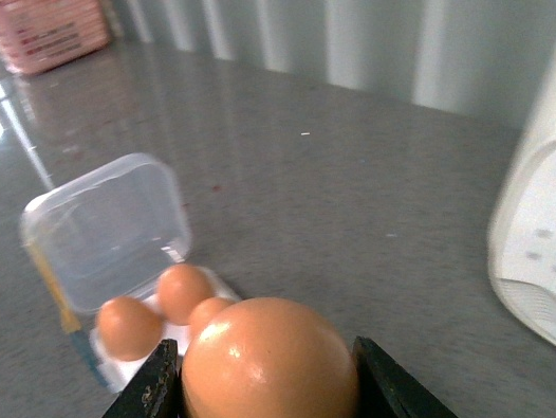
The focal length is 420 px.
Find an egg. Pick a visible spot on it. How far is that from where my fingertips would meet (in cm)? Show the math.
Where the fingertips would meet: pixel (254, 353), depth ≈ 10.0 cm
Egg: pixel (269, 406), depth ≈ 7.9 cm
Forward = object depth − fingertip depth = 7.9 − 10.0 = -2.1 cm
Right of the fingertips ≈ 0.1 cm
Down from the fingertips ≈ 0.5 cm
Straight-line distance = √(forward² + right² + down²) = √((-2.1)² + 0.1² + 0.5²) = 2.2 cm
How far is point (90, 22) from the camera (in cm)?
94.7
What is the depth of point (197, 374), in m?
0.09
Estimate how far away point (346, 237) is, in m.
0.38
